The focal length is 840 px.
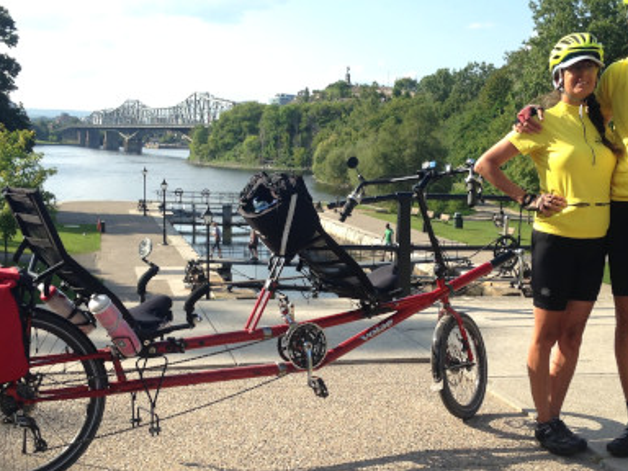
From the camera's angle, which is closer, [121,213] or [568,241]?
[568,241]

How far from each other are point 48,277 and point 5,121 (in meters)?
60.4

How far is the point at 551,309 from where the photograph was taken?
13.0ft

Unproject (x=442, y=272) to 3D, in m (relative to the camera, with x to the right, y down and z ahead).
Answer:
(0.73, 0.21, 4.73)

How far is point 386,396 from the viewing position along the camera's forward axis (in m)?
5.02

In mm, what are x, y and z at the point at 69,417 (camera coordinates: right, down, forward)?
(-1114, 832, 3796)

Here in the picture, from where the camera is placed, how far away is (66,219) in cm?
5867

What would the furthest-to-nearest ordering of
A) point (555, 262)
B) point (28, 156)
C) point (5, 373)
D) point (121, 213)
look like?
point (121, 213) > point (28, 156) > point (555, 262) > point (5, 373)

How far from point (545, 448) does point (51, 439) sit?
2379 mm

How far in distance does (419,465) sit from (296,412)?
3.18ft

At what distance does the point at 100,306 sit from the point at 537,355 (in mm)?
2090

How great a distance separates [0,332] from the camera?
3314mm

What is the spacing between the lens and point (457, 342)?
15.4 ft

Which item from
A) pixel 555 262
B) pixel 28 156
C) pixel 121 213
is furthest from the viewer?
pixel 121 213

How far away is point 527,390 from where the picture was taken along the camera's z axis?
203 inches

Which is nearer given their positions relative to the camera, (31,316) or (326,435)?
(31,316)

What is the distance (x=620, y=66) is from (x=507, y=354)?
264cm

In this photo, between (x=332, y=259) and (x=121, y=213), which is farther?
(x=121, y=213)

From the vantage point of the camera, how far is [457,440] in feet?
14.0

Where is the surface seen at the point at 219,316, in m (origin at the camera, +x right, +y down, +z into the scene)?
(-0.81, 0.71, 7.26)

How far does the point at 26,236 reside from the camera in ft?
13.1

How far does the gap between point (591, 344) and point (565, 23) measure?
4843 centimetres

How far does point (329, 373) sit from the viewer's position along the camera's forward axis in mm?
5503
